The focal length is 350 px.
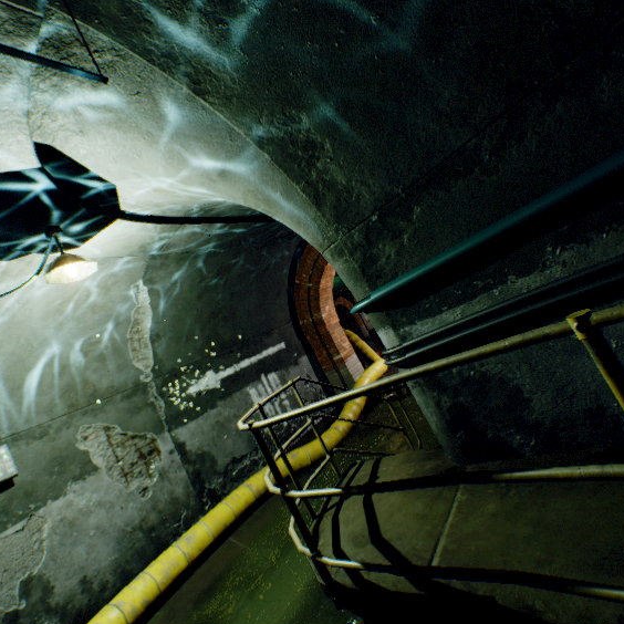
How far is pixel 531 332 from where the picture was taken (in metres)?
1.22

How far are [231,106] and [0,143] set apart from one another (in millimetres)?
1601

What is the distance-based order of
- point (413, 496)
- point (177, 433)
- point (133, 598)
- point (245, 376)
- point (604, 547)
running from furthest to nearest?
point (245, 376), point (177, 433), point (133, 598), point (413, 496), point (604, 547)

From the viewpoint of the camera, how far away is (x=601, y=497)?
2.08 metres

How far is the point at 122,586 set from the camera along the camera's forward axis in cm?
482

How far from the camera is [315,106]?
2.51 metres

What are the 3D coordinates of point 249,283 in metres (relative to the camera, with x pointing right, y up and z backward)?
(-1.41, 0.65, -7.97)

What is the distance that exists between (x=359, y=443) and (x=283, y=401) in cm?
193

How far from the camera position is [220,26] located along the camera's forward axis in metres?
2.14

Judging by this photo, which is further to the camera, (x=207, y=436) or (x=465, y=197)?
(x=207, y=436)

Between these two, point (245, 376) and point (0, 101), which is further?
point (245, 376)

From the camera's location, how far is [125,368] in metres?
5.86

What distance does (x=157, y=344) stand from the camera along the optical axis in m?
6.33

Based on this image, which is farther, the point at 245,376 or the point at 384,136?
the point at 245,376

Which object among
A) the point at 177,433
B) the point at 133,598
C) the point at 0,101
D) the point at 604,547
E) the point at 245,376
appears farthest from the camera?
the point at 245,376

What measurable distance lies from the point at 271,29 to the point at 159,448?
5.99 m

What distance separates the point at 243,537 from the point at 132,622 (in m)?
1.79

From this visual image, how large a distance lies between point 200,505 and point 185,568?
1.05 metres

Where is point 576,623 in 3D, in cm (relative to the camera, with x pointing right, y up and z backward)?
(111, -131, -154)

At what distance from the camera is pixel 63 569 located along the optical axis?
173 inches

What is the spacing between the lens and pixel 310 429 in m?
8.43

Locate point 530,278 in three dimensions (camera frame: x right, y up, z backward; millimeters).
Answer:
(1493, 234, -2418)

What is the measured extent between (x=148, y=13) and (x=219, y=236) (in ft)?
12.3
